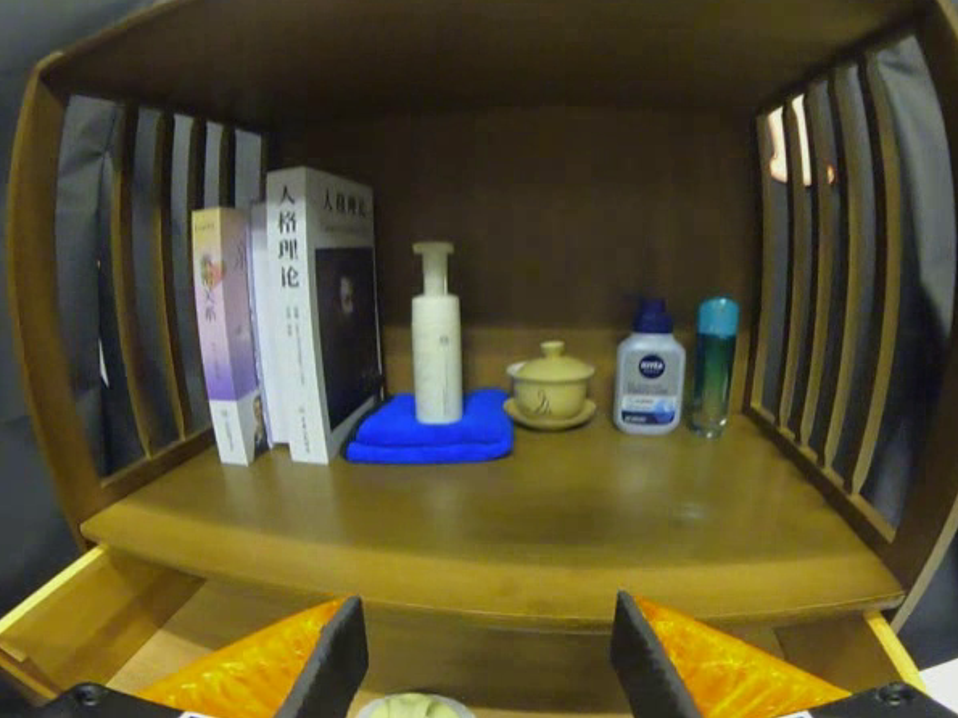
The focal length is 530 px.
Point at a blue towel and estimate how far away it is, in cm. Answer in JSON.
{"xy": [392, 443], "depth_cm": 41.9}
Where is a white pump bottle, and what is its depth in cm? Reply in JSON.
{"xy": [433, 309], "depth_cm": 45.1}
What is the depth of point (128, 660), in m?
0.27
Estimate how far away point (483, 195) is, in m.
0.51
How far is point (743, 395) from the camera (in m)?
0.52
